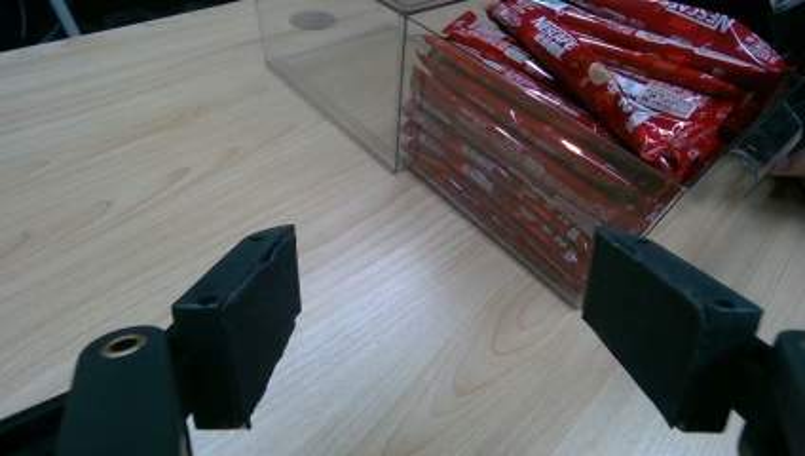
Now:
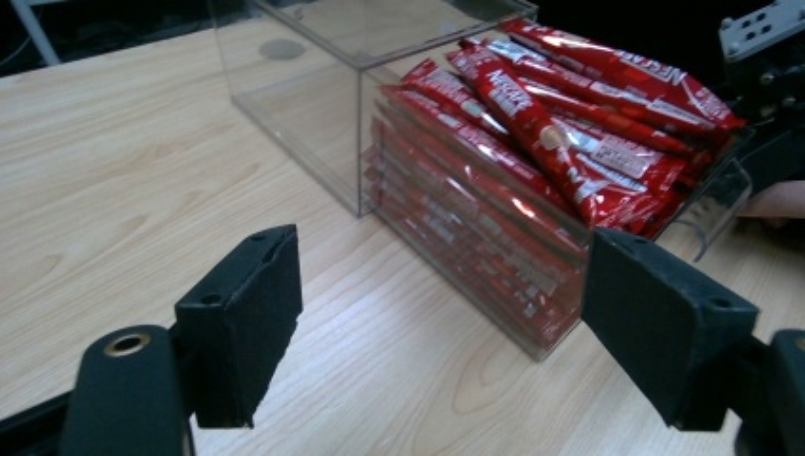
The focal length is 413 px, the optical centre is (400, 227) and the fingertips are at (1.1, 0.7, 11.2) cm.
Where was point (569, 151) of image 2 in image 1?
[619, 86]
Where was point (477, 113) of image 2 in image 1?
[520, 59]
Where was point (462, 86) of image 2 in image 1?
[504, 35]
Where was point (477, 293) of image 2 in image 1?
[514, 243]
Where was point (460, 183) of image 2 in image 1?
[503, 127]
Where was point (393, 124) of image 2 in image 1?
[435, 73]
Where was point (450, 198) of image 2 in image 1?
[492, 143]
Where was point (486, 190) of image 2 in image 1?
[531, 132]
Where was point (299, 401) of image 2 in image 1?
[341, 338]
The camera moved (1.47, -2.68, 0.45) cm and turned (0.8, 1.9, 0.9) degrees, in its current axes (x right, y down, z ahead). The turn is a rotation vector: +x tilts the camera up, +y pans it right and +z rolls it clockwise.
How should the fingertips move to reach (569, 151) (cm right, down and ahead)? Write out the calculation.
Match in image 1: (619, 86)
Lens distortion: small
Without the rotation = (619, 86) rotated by (-0.8, -1.9, -0.9) degrees = (599, 91)
Parallax in y = 91 - 151 = -60 px
Pixels from centre = 91 - 227 = -136 px
Depth = (focal length * move down - pixels from centre * move ahead) / parallax = (413 * (-2.68) - (-136) * 0.45) / (-60) = (-1106.84 - (-61.2)) / (-60) = -1045.64 / (-60) = 17.4 cm
Right of the camera = (x - centre x) * depth / focal length = (569 - 400) * 17.4 / 413 = 7.1 cm
Down from the camera = (y - centre y) * depth / focal length = (151 - 227) * 17.4 / 413 = -3.2 cm
From the fingertips = (right, down, depth) - fingertips = (7.1, -3.2, 17.4) - (1.1, 0.7, 11.2) = (6.0, -3.9, 6.2) cm
Is that point where the fingertips would close? no
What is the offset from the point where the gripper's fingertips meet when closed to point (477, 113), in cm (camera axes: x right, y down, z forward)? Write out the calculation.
Match in image 1: (520, 59)
Lens distortion: small
Without the rotation = (520, 59) rotated by (-0.8, -1.9, -0.9) degrees = (502, 65)
Parallax in y = 65 - 113 = -48 px
Pixels from centre = 65 - 227 = -162 px
Depth = (focal length * move down - pixels from centre * move ahead) / parallax = (413 * (-2.68) - (-162) * 0.45) / (-48) = (-1106.84 - (-72.9)) / (-48) = -1033.94 / (-48) = 21.5 cm
Right of the camera = (x - centre x) * depth / focal length = (477 - 400) * 21.5 / 413 = 4.0 cm
Down from the camera = (y - centre y) * depth / focal length = (113 - 227) * 21.5 / 413 = -5.9 cm
From the fingertips = (right, down, depth) - fingertips = (4.0, -5.9, 21.5) - (1.1, 0.7, 11.2) = (2.9, -6.6, 10.3) cm
Is that point where the fingertips would close? no
